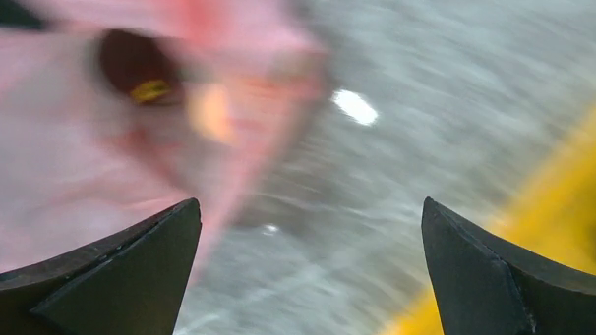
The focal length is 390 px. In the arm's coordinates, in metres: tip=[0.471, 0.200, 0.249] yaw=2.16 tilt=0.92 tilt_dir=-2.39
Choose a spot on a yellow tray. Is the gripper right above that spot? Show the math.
Yellow tray: pixel (561, 217)
Going straight down, the gripper lands at: (371, 186)
Gap right in the image: about 0.166 m
Gap up in the image: about -0.027 m
Image right, in the arm's axes = (cos(yaw), sin(yaw)) = (cos(2.16), sin(2.16)) = (-0.556, 0.831)
Image up, in the arm's axes = (-sin(yaw), cos(yaw)) = (-0.831, -0.556)
Move = gap right * image right + gap up * image up = 0.166 * (-0.556, 0.831) + (-0.027) * (-0.831, -0.556) = (-0.070, 0.153) m
Goal = tip + move = (0.471, 0.200) + (-0.070, 0.153) = (0.401, 0.353) m
Distance to move = sqrt((-0.070)^2 + 0.153^2) = 0.168 m
Lined up (within 0.02 m)? 0.168 >= 0.02, so no
